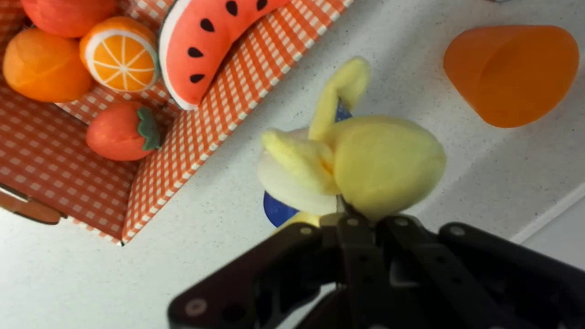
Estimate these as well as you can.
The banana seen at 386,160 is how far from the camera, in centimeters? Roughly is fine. approximately 15 cm
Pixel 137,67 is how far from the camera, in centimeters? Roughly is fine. approximately 26 cm
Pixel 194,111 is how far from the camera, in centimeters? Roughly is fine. approximately 29 cm
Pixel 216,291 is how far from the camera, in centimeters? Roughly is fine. approximately 9 cm
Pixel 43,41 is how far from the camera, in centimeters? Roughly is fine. approximately 24 cm
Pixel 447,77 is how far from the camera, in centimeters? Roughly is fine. approximately 33 cm
